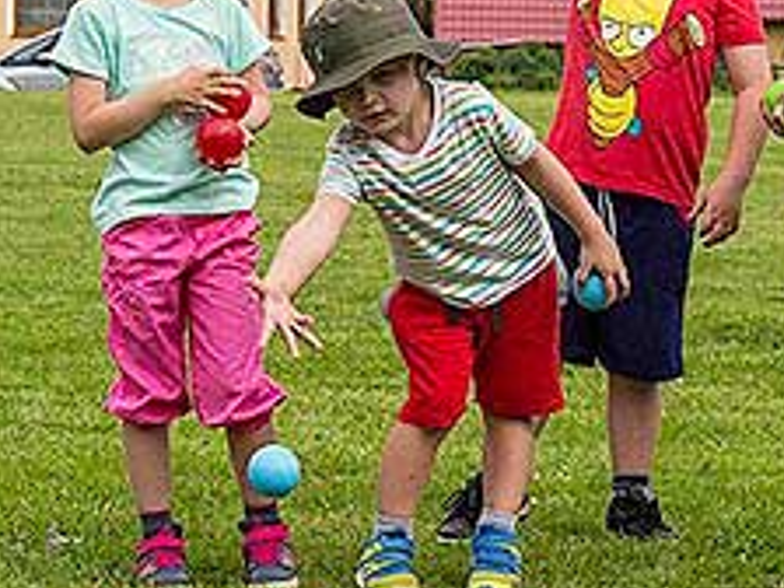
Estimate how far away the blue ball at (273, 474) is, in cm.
609.4
